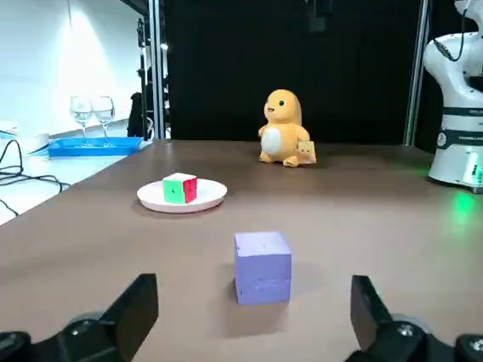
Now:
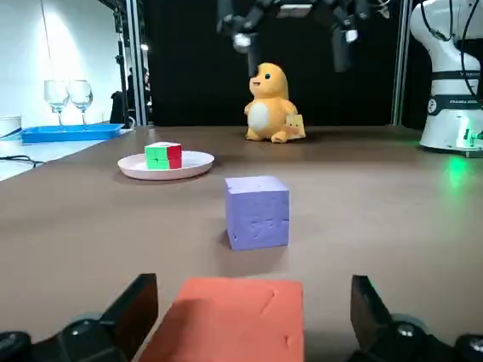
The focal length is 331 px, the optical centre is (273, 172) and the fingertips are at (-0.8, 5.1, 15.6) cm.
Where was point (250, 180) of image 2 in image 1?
[256, 237]
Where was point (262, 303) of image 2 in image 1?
out of view
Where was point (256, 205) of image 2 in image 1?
[261, 265]
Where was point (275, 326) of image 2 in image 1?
out of view
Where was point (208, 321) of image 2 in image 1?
out of view
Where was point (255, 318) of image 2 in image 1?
out of view
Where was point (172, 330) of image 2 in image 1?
out of view
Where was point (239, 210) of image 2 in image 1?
[245, 269]
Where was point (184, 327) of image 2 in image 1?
out of view
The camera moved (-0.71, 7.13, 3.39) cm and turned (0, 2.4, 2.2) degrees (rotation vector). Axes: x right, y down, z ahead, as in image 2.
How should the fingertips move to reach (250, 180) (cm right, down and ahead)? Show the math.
Match in image 1: (256, 237)
Lens distortion: small
Without the rotation = (256, 237) rotated by (0, -2.4, -2.2) degrees = (245, 238)
Disparity in y = 238 - 180 = 58 px
Pixels from centre = 238 - 172 = 66 px
Depth = (focal length * move down - pixels from centre * move ahead) / disparity = (331 * 7.13 - 66 * 3.39) / 58 = (2360.03 - 223.74) / 58 = 2136.29 / 58 = 36.8 cm
Right of the camera = (x - centre x) * depth / focal length = (250 - 273) * 36.8 / 331 = -2.6 cm
Down from the camera = (y - centre y) * depth / focal length = (180 - 172) * 36.8 / 331 = 0.9 cm
From the fingertips = (right, down, depth) - fingertips = (-2.6, 0.9, 36.8) - (-0.8, 5.1, 15.6) = (-1.8, -4.2, 21.2) cm
Between the fingers? no
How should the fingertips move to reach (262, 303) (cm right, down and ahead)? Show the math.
Match in image 1: out of view, so can't triangulate
Depth by eye ≈ 15.5 cm
Right of the camera = (x - centre x) * depth / focal length = (262 - 273) * 15.5 / 331 = -0.5 cm
Down from the camera = (y - centre y) * depth / focal length = (303 - 172) * 15.5 / 331 = 6.1 cm
From the fingertips = (right, down, depth) - fingertips = (-0.5, 6.1, 15.5) - (-0.8, 5.1, 15.6) = (0.3, 1.0, -0.1) cm
Between the fingers? maybe
